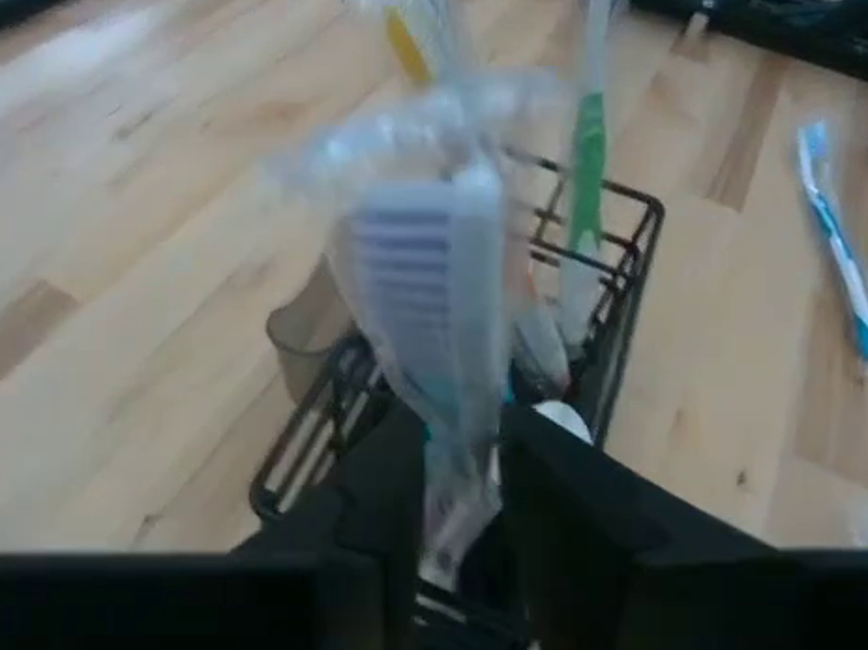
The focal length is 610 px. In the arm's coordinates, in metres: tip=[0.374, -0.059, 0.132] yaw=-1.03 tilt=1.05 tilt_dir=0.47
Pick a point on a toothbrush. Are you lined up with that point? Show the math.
Toothbrush: pixel (812, 133)
Where the gripper would land if it went straight down: (466, 424)
Offset right in the image ≈ 0.275 m
Offset up in the image ≈ 0.301 m
Image right, in the arm's axes = (cos(yaw), sin(yaw)) = (cos(-1.03), sin(-1.03)) = (0.515, -0.857)
Image up, in the arm's axes = (-sin(yaw), cos(yaw)) = (0.857, 0.515)
Move = offset right * image right + offset up * image up = 0.275 * (0.515, -0.857) + 0.301 * (0.857, 0.515) = (0.400, -0.081) m
New position = tip + move = (0.374, -0.059) + (0.400, -0.081) = (0.774, -0.140) m
Length of the move = sqrt(0.400^2 + (-0.081)^2) = 0.408 m
Lined up (within 0.02 m)? 0.408 >= 0.02, so no
